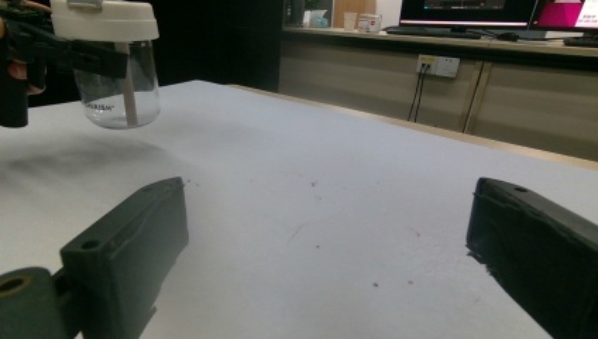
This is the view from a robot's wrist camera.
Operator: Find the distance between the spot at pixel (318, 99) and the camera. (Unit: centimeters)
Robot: Maybe 172.1 centimeters.
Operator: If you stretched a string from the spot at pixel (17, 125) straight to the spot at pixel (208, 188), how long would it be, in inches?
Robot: My estimate is 8.0 inches.
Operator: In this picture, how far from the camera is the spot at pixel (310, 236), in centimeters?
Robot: The depth is 22.3 centimeters.
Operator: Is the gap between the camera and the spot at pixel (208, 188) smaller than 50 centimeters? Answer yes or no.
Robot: yes
